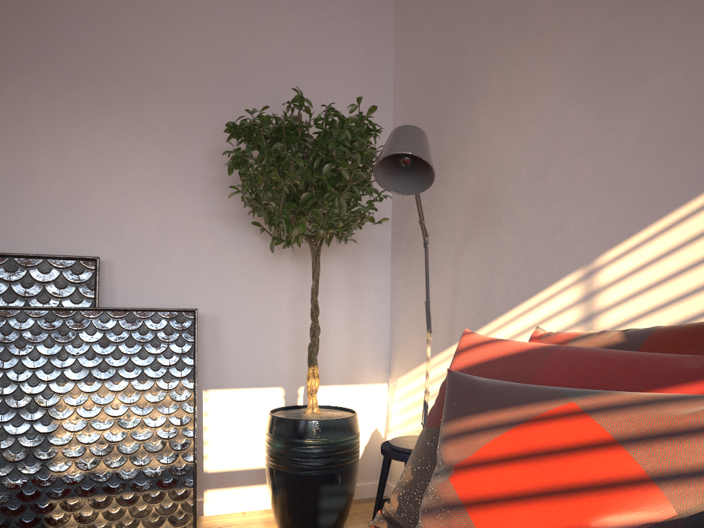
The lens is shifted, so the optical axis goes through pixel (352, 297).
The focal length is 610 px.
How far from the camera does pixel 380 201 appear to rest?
2.84 metres

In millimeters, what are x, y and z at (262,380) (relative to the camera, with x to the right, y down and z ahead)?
(-455, 424, 3108)

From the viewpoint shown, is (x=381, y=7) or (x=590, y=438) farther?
(x=381, y=7)

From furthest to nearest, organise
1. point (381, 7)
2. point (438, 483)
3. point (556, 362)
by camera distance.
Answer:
point (381, 7) → point (556, 362) → point (438, 483)

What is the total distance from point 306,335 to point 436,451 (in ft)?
6.02

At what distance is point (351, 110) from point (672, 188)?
141 centimetres

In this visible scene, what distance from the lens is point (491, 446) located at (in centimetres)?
112

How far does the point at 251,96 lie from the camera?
122 inches

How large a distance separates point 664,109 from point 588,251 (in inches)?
18.8

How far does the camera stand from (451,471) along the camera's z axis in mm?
1132

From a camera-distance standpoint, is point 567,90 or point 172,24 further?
point 172,24

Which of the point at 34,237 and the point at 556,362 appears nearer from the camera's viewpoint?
the point at 556,362

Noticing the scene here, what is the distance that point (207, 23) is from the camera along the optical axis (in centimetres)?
303

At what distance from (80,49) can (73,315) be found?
1238 millimetres

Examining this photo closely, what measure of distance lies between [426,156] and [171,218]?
1.56 m

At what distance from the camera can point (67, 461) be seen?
2549 mm

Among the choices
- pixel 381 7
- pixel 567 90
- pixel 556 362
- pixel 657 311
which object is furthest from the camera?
pixel 381 7

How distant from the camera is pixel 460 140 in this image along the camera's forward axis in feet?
8.96

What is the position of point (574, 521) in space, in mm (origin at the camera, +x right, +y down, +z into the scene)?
(342, 344, 935)

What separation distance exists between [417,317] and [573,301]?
1.11 metres

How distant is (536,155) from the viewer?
2.24 m

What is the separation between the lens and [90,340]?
265 centimetres

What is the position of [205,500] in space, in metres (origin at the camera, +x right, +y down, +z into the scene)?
(-0.72, 1.00, 2.98)
